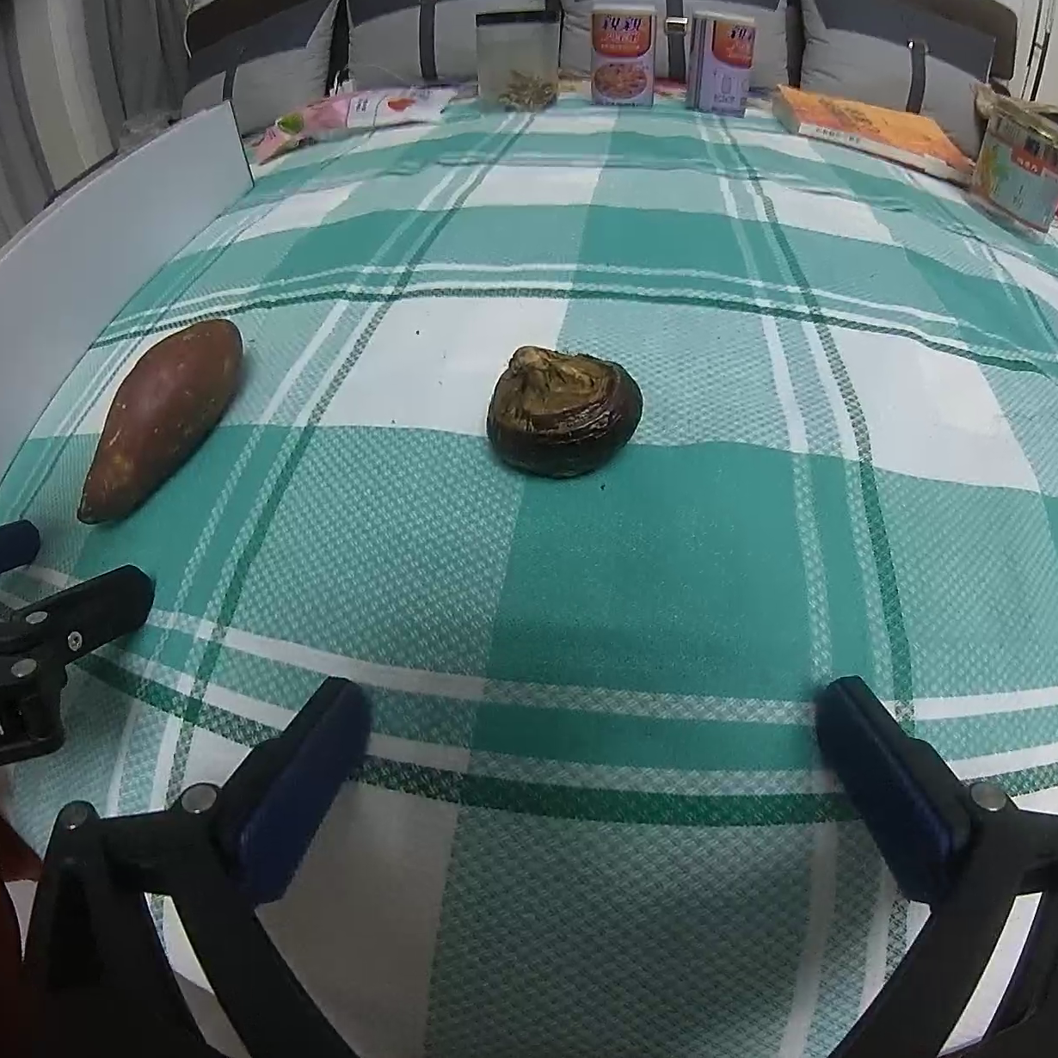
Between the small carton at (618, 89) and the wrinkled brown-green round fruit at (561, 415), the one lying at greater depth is the small carton.
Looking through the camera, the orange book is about 36 centimeters away.
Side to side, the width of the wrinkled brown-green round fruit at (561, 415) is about 4 centimeters.
